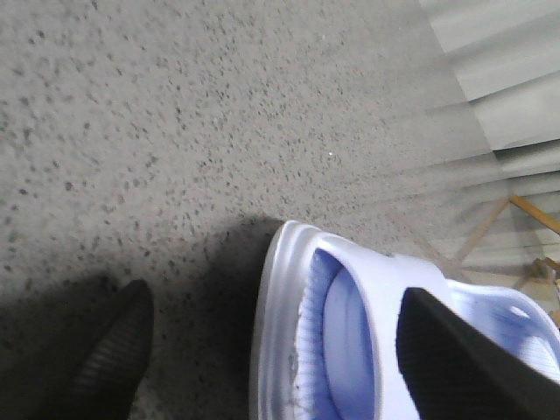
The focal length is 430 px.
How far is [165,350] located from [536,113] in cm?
77.5

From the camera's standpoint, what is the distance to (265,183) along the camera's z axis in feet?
0.673

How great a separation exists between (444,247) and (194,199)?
0.341m

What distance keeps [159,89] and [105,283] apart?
2.85 inches

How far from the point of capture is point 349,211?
274 mm

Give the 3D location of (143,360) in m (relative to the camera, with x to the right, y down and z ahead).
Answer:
(-0.033, 0.041, 0.106)

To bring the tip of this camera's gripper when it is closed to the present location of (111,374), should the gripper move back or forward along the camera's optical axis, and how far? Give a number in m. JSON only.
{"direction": "back", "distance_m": 0.030}

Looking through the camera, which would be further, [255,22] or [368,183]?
[368,183]

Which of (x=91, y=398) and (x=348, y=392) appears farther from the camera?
(x=348, y=392)

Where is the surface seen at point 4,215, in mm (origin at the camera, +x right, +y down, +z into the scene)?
(-70, 6, 111)

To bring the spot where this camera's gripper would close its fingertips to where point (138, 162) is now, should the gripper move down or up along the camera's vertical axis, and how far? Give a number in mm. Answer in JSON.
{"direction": "up", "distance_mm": 43}

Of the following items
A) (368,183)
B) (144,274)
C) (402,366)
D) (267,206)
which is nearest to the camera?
(402,366)

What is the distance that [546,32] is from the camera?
59.0cm

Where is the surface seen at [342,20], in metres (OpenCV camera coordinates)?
(0.045, -0.126, 0.318)

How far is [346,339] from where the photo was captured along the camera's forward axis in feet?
0.559

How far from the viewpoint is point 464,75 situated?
0.656 m

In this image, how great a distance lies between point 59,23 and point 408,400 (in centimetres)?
17.0

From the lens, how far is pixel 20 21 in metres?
0.122

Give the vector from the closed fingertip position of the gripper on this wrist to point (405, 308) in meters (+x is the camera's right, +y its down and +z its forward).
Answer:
(0.033, -0.003, -0.004)

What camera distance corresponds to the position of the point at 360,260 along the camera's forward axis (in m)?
0.176

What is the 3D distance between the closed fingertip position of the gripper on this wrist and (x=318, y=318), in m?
0.065

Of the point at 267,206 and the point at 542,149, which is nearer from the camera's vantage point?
the point at 267,206

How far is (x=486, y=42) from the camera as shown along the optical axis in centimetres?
61.2

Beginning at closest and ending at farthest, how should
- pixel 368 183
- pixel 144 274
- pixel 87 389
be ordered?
pixel 87 389 < pixel 144 274 < pixel 368 183

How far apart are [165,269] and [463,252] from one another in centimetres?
43.2

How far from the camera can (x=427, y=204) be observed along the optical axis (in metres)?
0.416

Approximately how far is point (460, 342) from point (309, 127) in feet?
0.585
